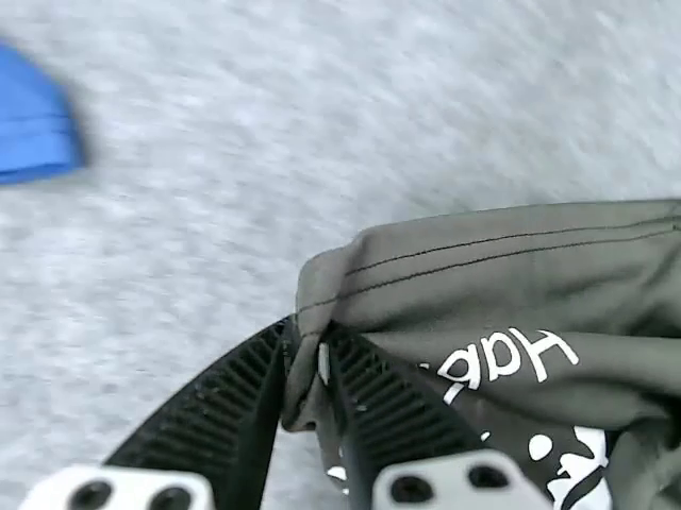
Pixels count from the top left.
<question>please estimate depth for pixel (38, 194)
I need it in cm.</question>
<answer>17.4</answer>
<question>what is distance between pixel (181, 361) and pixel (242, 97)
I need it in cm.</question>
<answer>10.2</answer>
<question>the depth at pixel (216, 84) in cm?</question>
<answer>17.8</answer>
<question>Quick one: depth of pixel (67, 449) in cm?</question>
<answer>18.0</answer>
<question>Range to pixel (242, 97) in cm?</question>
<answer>18.0</answer>
